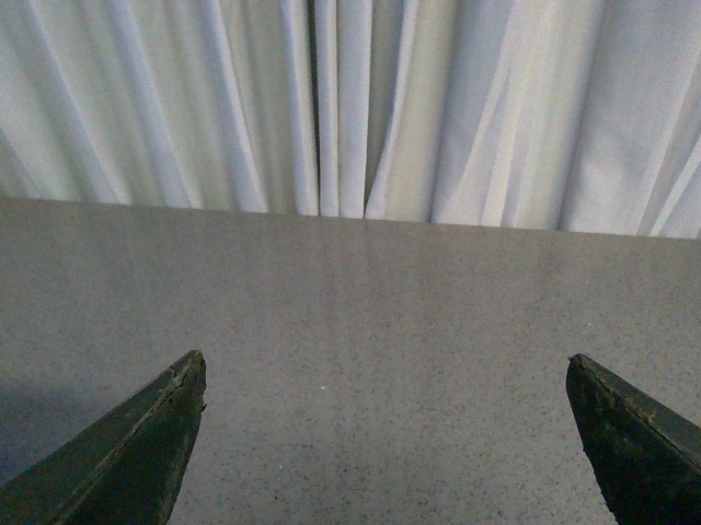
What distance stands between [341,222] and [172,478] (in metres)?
0.604

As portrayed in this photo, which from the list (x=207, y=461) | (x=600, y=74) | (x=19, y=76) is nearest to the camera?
(x=207, y=461)

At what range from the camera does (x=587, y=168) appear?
56.7 cm

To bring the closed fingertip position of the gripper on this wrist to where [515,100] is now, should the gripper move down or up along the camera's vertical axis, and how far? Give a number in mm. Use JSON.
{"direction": "up", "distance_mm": 226}

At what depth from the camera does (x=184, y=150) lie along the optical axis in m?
0.698

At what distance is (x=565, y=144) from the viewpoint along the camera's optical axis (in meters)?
0.576

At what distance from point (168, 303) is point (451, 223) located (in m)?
0.407

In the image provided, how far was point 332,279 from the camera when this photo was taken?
54.1 cm

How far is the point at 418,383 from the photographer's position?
390 mm

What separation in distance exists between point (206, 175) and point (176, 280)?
247 millimetres

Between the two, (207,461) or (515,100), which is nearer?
(207,461)

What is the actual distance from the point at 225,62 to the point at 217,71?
1.03 inches

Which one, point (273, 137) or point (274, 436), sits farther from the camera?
point (273, 137)

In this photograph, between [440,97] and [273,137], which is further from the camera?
[273,137]

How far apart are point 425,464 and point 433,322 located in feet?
0.556

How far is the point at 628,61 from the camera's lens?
48.5 centimetres

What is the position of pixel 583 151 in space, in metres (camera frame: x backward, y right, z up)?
(-0.561, 0.301, 0.151)

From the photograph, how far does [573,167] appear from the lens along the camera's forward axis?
0.583m

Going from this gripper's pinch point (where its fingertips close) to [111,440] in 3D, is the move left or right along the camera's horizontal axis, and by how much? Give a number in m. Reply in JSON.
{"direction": "left", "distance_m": 0.046}

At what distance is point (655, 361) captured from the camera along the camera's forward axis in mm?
402

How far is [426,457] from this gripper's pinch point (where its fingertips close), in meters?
0.260

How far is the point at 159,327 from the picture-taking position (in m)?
0.471

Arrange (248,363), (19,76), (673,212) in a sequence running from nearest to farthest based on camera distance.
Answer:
1. (248,363)
2. (673,212)
3. (19,76)

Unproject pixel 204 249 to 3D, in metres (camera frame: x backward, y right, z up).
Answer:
(-0.619, -0.208, 0.025)

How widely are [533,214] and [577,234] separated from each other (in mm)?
66

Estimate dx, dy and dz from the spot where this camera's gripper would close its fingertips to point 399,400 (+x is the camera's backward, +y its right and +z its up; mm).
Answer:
(-273, 34, -92)

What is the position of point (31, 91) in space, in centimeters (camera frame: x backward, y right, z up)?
(-70.9, -52.5, 29.0)
